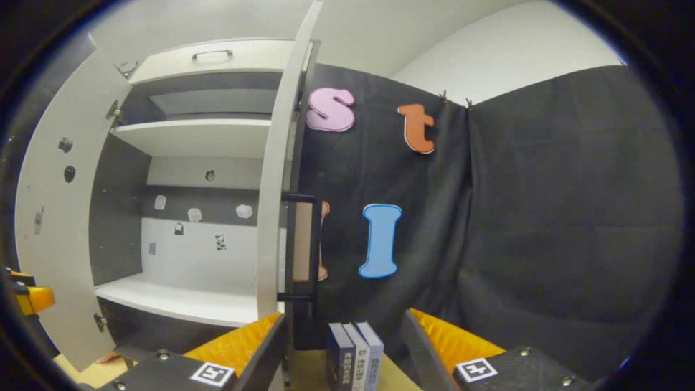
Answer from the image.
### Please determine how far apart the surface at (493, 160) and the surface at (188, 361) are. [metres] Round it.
about 0.99 metres

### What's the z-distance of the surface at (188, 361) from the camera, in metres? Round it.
about 0.05 metres

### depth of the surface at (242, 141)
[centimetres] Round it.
about 53 centimetres

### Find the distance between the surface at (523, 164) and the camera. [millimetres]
about 637 millimetres

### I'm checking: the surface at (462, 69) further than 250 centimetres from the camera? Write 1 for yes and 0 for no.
0

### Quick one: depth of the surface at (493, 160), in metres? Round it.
about 0.76 metres

